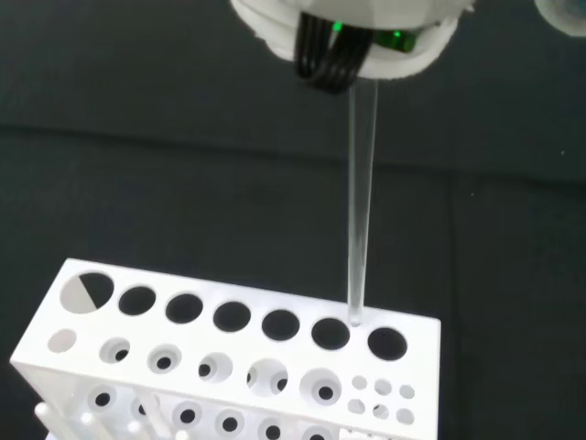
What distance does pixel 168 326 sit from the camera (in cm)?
31.8

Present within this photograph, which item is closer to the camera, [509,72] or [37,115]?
[37,115]

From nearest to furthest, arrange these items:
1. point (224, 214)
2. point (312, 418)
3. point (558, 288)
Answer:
point (312, 418) < point (558, 288) < point (224, 214)

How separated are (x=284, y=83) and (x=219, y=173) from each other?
14.6 cm

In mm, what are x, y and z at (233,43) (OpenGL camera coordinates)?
(-71, 204, -647)

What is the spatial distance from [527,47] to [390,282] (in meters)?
0.371

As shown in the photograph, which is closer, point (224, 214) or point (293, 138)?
point (224, 214)

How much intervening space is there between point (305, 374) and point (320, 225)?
0.192 meters

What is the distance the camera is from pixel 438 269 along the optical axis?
44.7cm

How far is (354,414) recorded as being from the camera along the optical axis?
0.937ft

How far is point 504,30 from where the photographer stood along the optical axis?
26.10 inches

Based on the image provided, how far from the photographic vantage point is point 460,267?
44.8 centimetres

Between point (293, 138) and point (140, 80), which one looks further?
point (140, 80)

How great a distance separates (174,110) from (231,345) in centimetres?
33.0

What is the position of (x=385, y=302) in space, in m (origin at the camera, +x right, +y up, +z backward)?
(0.068, -0.063, -0.427)

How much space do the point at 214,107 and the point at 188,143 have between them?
0.188ft

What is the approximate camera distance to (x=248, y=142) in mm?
541

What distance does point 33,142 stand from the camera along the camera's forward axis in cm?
54.0

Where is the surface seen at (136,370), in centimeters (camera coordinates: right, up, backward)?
(-8.5, -8.0, -30.2)

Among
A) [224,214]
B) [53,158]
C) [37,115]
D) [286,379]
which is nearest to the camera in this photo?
[286,379]

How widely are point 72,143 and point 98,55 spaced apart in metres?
0.144

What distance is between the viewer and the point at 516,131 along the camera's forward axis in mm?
550

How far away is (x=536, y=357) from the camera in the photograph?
15.71 inches
